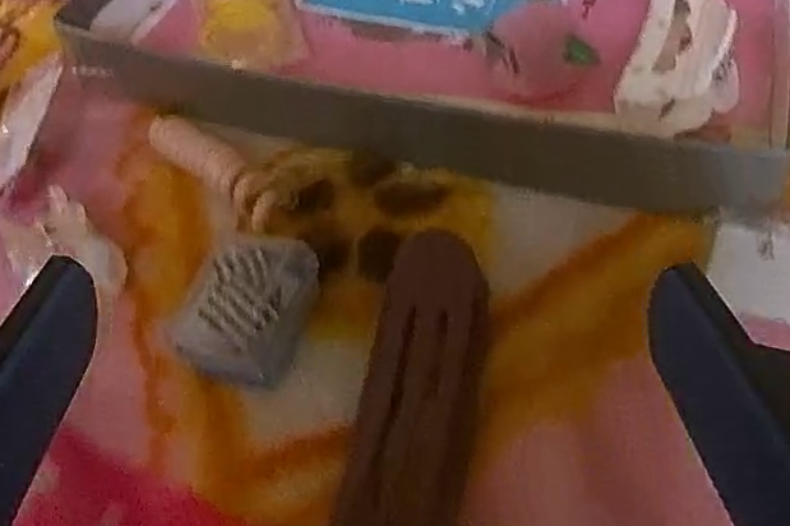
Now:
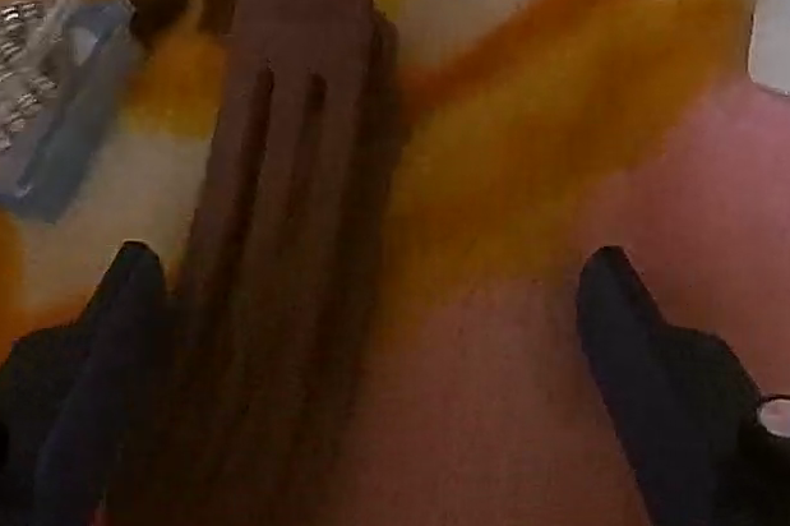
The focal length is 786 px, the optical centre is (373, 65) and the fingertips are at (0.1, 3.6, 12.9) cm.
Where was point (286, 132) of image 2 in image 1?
[424, 343]
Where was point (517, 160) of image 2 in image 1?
[558, 354]
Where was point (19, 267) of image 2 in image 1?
[247, 421]
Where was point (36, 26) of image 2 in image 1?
[259, 272]
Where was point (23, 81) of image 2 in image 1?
[256, 307]
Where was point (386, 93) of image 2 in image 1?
[482, 320]
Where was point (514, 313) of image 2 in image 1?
[558, 441]
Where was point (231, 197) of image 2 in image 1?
[392, 381]
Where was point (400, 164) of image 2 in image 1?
[488, 360]
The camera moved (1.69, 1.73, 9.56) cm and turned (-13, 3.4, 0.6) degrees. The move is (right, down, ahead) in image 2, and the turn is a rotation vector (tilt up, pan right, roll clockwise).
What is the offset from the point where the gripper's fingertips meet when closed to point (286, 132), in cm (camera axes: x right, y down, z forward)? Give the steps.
Same point in image 1: (424, 343)
Lens distortion: small
Corrected for the turn = (424, 343) rotated by (13, -3.4, -0.6) degrees = (378, 154)
Parallax in x = 378 − 286 = 92 px
Pixels from centre = 378 − 373 = 5 px
Depth = (focal length × move right − pixels from centre × move ahead) / parallax = (786 × 1.69 − 5 × 9.56) / 92 = (1328.34 − 47.8) / 92 = 1280.54 / 92 = 13.9 cm
Right of the camera = (x − centre x) × depth / focal length = (286 − 373) × 13.9 / 786 = -1.5 cm
Down from the camera = (y − centre y) × depth / focal length = (132 − 65) × 13.9 / 786 = 1.2 cm
Offset = (right, down, depth) − fingertips = (-1.5, 1.2, 13.9) − (0.1, 3.6, 12.9) = (-1.6, -2.4, 1.0) cm
Between the fingers? no
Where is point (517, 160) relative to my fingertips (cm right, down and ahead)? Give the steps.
Same point in image 1: (558, 354)
Lens distortion: too large to triangulate
Depth by eye ≈ 13.5 cm
Right of the camera = (x − centre x) × depth / focal length = (517 − 373) × 13.5 / 786 = 2.5 cm
Down from the camera = (y − centre y) × depth / focal length = (160 − 65) × 13.5 / 786 = 1.6 cm
Offset = (right, down, depth) − fingertips = (2.5, 1.6, 13.5) − (0.1, 3.6, 12.9) = (2.4, -2.0, 0.6) cm
Between the fingers? maybe
